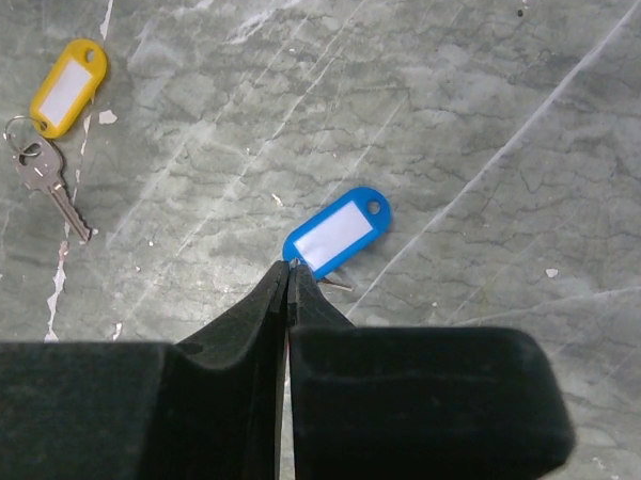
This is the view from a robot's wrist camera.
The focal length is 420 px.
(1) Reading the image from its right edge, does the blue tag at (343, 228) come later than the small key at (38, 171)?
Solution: No
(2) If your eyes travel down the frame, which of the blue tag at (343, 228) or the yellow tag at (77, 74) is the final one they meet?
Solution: The blue tag
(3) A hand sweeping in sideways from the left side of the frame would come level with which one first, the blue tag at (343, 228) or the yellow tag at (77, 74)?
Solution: The yellow tag
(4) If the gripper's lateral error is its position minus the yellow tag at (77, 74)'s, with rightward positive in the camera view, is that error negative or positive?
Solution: Positive
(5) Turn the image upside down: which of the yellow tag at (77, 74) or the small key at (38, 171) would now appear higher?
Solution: The small key
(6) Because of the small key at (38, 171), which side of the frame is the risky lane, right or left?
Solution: Left
